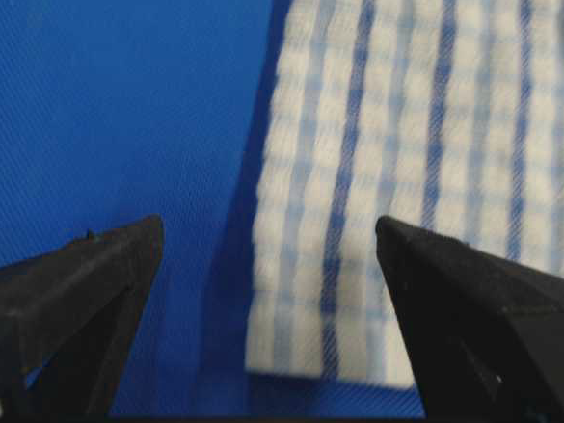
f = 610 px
Does the surface at (75, 173) appear closer to the camera than the surface at (555, 365) in this picture? (Y/N) N.
Estimate how far from the lens the surface at (261, 184) is. 175 mm.
So how far is the surface at (555, 365) from the surface at (177, 295)? 105 mm.
Of the surface at (380, 274) and the surface at (101, 234), which lies nearer to the camera? The surface at (101, 234).
The surface at (382, 349) and the surface at (75, 173): distance? 99 mm.
What is the true 3D distance from the surface at (380, 274) to the surface at (261, 184)? 43 mm.
